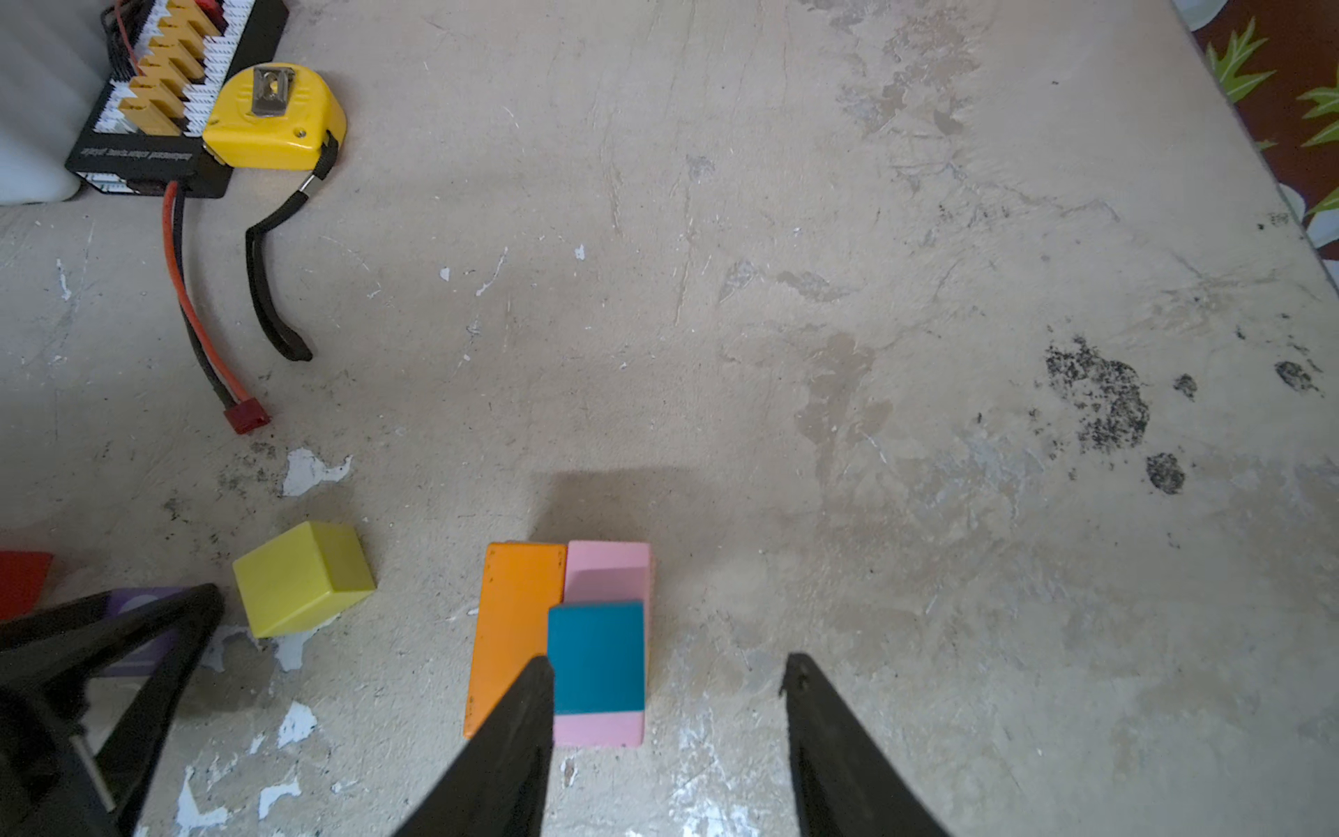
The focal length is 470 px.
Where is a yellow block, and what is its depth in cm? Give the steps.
Pixel: (304, 577)
Endpoints: (285, 532), (319, 624)
Apparent span = sqrt((319 - 285)^2 + (624 - 532)^2) = 98 px
True span ≈ 3.6 cm
Distance from the camera = focal length * true span / apparent span = 470 * 3.6 / 98 = 17.3 cm
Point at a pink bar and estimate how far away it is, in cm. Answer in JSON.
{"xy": [602, 727], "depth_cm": 15.3}
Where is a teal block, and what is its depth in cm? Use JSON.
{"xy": [597, 635], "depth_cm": 14.6}
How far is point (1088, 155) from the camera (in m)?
0.282
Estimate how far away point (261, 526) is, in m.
0.211
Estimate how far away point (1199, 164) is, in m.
0.282
